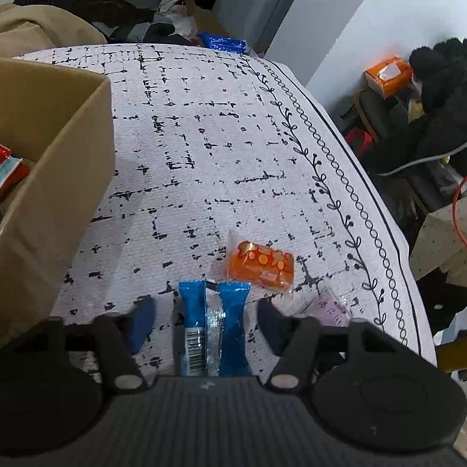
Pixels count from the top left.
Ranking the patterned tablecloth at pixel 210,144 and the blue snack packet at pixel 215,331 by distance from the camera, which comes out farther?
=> patterned tablecloth
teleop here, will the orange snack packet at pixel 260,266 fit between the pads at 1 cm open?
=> no
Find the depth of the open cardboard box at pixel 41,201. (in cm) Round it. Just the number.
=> 8
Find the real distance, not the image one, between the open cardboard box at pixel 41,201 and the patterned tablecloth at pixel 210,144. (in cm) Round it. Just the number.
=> 17
